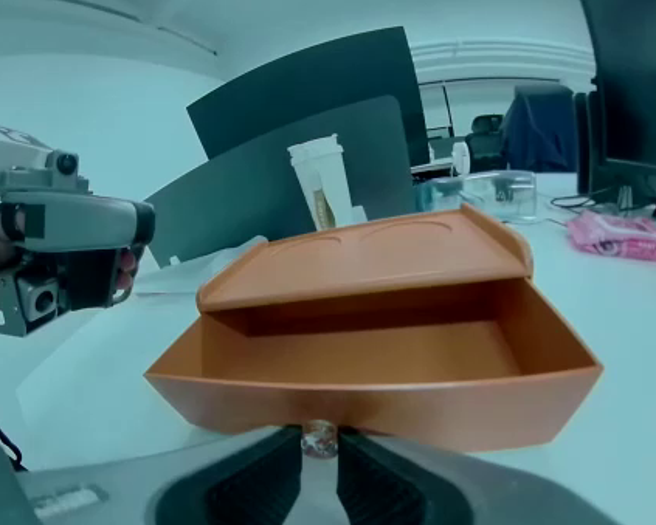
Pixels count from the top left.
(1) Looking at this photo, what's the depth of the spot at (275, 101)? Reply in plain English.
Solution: Its depth is about 58.9 cm.
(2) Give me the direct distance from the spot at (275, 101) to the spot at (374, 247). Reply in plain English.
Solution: That's roughly 60.6 cm.
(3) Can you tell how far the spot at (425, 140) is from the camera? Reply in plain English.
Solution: It's 60.0 cm away.
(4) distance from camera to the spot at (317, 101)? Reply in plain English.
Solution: Roughly 58.2 cm.
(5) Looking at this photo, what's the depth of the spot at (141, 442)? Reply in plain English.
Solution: Somewhere near 14.1 cm.
